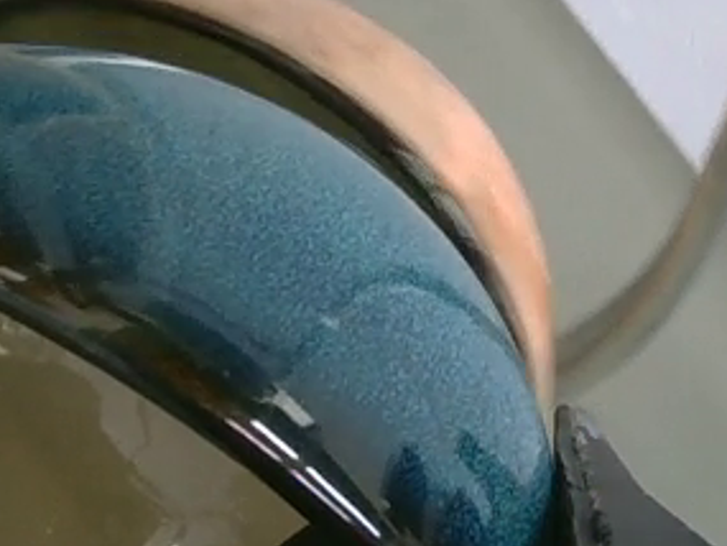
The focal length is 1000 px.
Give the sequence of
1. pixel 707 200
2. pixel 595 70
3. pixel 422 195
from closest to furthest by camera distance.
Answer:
pixel 422 195
pixel 707 200
pixel 595 70

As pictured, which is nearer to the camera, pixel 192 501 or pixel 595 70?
pixel 192 501

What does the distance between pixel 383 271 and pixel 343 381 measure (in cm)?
1.5

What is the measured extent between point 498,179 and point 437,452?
75 millimetres

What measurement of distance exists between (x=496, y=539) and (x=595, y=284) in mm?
385

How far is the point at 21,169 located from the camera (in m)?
0.084

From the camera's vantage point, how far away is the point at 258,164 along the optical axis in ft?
0.311

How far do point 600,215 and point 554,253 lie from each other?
2.18 inches

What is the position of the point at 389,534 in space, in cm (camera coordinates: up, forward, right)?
(-2.1, 8.1, 0.2)

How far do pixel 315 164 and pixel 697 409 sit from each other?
40.9cm

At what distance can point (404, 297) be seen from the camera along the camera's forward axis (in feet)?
0.311

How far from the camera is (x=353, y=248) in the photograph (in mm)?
94

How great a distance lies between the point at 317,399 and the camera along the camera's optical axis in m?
0.082

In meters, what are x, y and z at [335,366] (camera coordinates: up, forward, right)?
(-0.008, 0.085, -0.002)

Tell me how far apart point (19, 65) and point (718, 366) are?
46.0 centimetres

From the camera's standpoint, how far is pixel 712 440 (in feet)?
1.513

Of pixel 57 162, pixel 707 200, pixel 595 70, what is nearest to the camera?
pixel 57 162

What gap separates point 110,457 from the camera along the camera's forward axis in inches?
5.89

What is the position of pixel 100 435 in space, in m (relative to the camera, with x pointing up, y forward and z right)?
(-0.024, 0.149, -0.037)

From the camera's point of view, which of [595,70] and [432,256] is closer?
[432,256]

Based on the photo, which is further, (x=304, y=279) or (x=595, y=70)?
(x=595, y=70)

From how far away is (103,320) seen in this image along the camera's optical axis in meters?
0.077

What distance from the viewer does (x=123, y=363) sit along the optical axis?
7.6 centimetres
